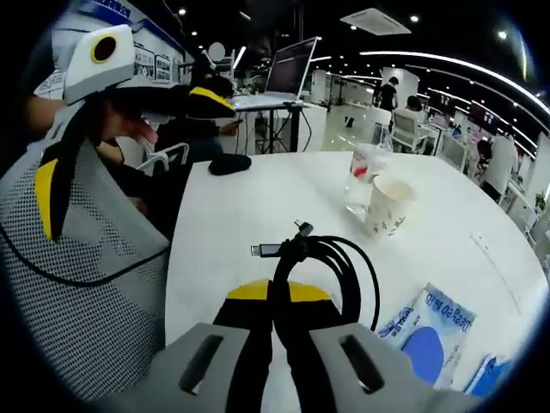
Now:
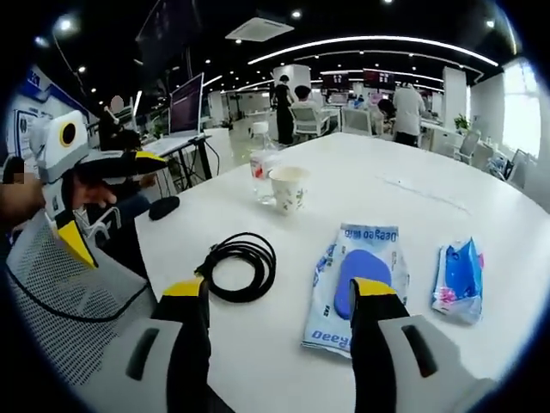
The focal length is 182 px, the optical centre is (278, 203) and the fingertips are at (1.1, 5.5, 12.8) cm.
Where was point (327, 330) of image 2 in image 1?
out of view
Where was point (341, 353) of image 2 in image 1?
out of view
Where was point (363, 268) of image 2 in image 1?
[422, 355]
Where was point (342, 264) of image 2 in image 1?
[407, 339]
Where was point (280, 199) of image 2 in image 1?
[374, 216]
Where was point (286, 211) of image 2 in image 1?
[374, 234]
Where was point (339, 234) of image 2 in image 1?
[420, 295]
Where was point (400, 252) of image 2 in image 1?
[462, 349]
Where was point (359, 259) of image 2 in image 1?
[425, 340]
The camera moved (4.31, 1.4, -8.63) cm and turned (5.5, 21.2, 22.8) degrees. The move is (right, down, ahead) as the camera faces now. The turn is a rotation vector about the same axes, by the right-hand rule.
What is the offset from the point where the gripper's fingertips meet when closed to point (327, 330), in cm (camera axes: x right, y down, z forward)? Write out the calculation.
Same point in image 1: out of view, so can't triangulate
Depth ~ 15.6 cm
Right of the camera ~ 5.3 cm
Down from the camera ~ 13.7 cm
From the fingertips = (right, down, depth) - fingertips = (5.3, 13.7, 15.6) - (1.1, 5.5, 12.8) = (4.2, 8.2, 2.8) cm
Would the fingertips close on that exact spot? no
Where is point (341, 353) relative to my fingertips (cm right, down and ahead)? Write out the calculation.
Same point in image 1: out of view, so can't triangulate
Depth ~ 12.5 cm
Right of the camera ~ 6.2 cm
Down from the camera ~ 14.6 cm
From the fingertips = (right, down, depth) - fingertips = (6.2, 14.6, 12.5) - (1.1, 5.5, 12.8) = (5.1, 9.1, -0.3) cm
Would the fingertips close on that exact spot? no
